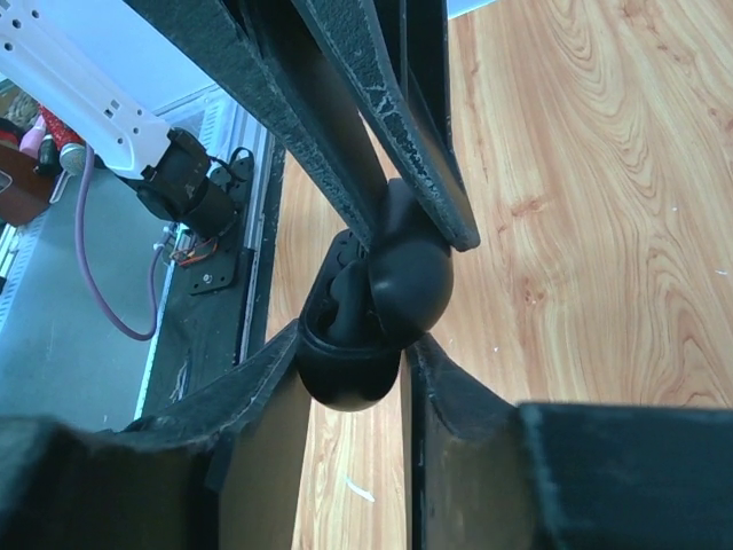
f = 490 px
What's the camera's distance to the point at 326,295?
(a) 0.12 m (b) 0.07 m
(a)
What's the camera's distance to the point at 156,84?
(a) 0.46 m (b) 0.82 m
(b)
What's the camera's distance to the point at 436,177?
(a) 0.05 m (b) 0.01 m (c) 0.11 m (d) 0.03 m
(c)
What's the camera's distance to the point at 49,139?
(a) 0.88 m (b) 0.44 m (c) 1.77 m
(a)
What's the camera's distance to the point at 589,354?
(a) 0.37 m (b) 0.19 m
(a)
